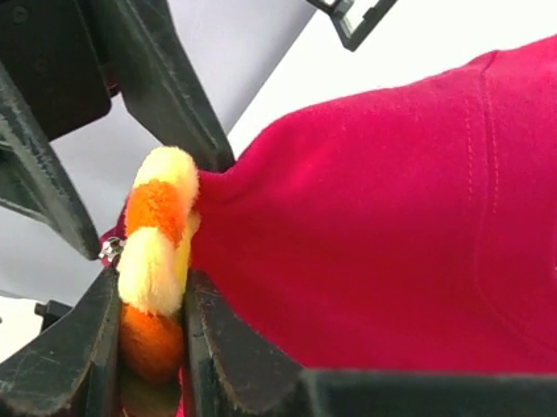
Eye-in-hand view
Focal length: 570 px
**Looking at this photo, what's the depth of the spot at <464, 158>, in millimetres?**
approximately 182mm

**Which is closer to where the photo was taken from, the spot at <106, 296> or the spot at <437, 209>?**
the spot at <106, 296>

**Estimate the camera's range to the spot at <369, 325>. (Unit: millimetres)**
approximately 183mm

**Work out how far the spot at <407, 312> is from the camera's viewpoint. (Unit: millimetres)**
approximately 189mm

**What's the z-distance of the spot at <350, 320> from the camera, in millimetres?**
approximately 180mm

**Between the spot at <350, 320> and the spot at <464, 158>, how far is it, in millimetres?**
approximately 58mm

